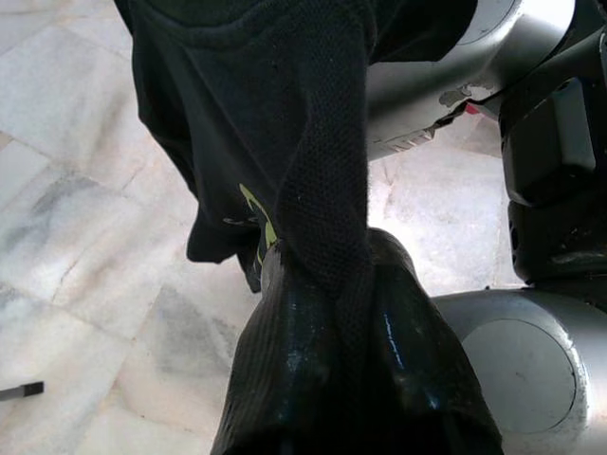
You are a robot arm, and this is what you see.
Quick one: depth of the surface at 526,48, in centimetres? around 21.3 centimetres
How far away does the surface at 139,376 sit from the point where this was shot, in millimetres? around 769 millimetres
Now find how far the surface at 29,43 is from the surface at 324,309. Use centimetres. around 126.6 centimetres
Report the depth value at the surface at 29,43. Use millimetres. around 982 millimetres
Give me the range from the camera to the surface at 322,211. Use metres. around 0.064 metres
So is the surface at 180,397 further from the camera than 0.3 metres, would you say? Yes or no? yes
